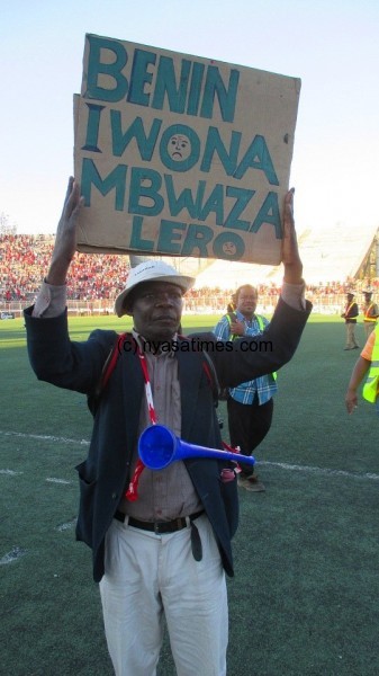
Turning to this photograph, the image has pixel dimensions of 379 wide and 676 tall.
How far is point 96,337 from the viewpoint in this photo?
2.33 metres

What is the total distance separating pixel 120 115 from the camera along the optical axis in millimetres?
2229

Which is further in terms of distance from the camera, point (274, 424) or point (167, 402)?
point (274, 424)

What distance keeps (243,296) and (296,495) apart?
1.93 metres

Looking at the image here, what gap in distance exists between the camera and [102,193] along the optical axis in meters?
2.19

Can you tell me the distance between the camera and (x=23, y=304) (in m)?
41.3

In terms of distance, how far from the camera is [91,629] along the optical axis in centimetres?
326

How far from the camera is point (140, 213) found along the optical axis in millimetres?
2236

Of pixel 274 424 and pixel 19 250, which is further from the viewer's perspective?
pixel 19 250

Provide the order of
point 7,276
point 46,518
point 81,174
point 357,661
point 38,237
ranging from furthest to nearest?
point 38,237
point 7,276
point 46,518
point 357,661
point 81,174

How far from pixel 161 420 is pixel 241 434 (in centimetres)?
350

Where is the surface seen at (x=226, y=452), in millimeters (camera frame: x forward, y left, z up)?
(2102, -136, -419)

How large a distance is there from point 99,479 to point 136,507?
0.59 ft

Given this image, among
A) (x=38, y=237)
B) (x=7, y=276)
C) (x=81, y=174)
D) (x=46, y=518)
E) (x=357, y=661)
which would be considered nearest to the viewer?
(x=81, y=174)

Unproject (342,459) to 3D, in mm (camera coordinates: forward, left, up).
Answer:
(6359, -1699, -1343)

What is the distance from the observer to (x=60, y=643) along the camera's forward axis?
10.3 feet

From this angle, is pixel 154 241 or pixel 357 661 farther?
pixel 357 661

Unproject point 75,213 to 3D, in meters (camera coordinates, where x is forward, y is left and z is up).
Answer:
(2.10, 0.42, 0.45)

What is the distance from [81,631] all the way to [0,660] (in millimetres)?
447

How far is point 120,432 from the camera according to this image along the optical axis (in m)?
2.22

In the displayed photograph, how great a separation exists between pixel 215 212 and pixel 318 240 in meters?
70.4

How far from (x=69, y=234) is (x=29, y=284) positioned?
52.9 m

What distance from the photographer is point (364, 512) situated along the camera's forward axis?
4855 millimetres
